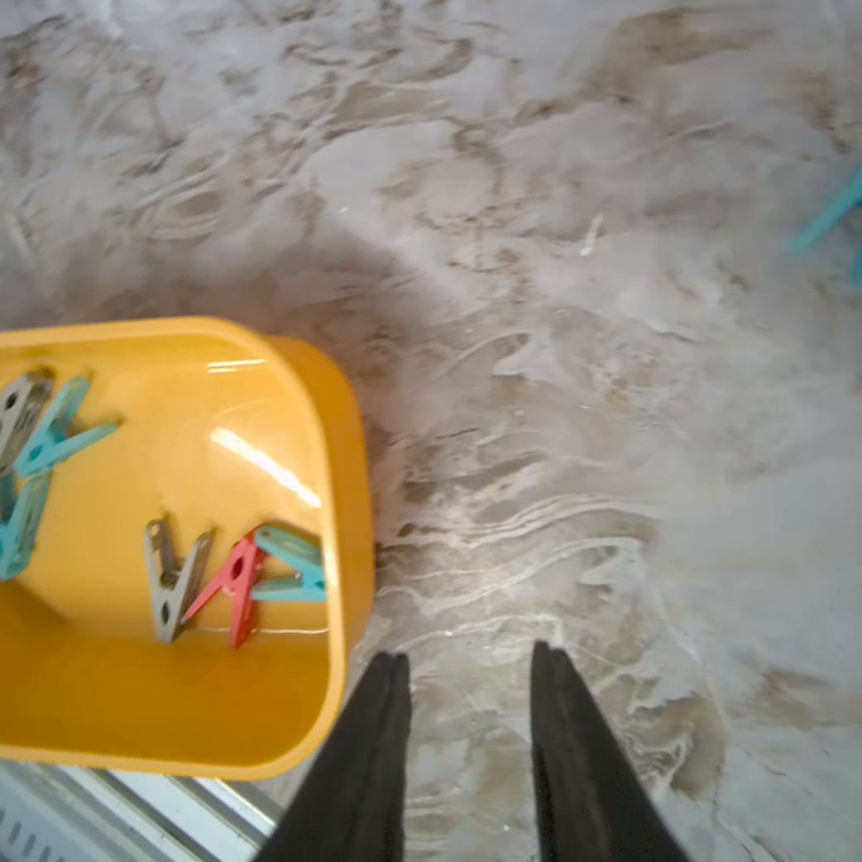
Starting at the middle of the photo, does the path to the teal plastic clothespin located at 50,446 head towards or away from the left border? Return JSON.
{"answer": "towards"}
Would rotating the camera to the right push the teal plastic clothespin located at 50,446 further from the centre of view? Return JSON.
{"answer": "yes"}
